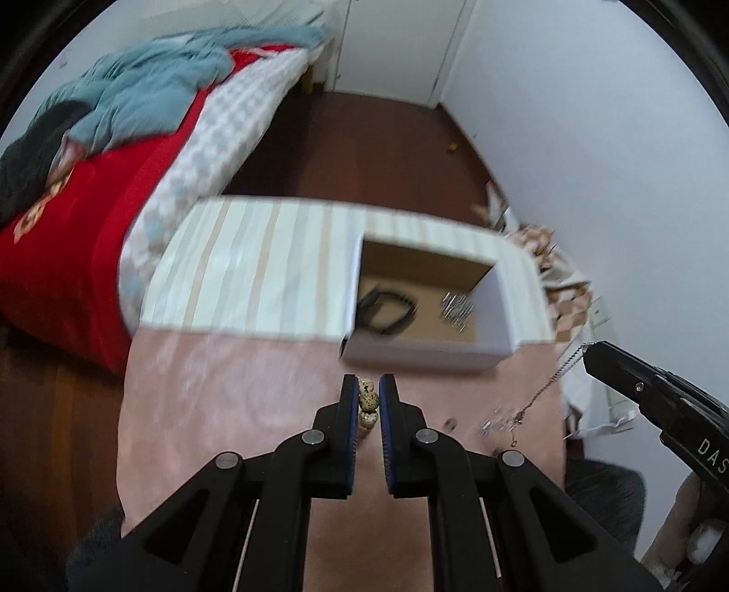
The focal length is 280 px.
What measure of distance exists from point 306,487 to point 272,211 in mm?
391

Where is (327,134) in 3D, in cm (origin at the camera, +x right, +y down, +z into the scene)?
(-22.0, -97.8, 132.8)

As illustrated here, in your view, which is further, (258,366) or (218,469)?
(258,366)

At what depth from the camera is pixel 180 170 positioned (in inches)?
14.16

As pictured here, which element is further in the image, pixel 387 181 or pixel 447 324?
pixel 387 181

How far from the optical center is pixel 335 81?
1.643 m

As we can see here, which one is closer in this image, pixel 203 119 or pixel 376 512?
pixel 376 512

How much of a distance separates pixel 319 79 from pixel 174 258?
2.161 metres

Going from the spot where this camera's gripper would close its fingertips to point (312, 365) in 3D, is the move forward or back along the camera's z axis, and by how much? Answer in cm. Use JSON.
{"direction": "forward", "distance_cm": 15.8}

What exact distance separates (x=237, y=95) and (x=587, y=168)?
1154 millimetres

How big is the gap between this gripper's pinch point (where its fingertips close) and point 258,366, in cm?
18.6

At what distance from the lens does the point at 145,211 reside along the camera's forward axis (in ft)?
0.964

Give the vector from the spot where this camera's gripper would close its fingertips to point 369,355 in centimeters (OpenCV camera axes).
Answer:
(0.3, 1.2, 15.1)

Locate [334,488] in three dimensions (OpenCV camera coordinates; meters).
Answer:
(-0.009, 0.049, 0.065)

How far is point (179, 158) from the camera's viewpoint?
0.371m

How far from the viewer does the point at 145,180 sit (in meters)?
0.304

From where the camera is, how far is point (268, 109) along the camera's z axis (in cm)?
58.5

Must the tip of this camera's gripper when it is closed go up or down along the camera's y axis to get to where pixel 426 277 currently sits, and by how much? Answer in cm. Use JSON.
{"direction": "up", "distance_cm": 7.6}

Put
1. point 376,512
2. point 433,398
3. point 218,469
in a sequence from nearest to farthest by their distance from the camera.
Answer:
1. point 218,469
2. point 376,512
3. point 433,398

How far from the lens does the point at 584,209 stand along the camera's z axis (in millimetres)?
725

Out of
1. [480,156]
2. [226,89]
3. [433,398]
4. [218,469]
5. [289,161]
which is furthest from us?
[480,156]

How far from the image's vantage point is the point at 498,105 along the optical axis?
3.697 feet

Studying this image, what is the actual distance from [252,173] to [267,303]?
1.031 metres

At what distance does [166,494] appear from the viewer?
0.183 m

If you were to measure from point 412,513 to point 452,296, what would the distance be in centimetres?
27.3

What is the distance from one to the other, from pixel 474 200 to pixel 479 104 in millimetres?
750

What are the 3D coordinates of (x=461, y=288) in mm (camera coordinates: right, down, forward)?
(130, -28, 368)
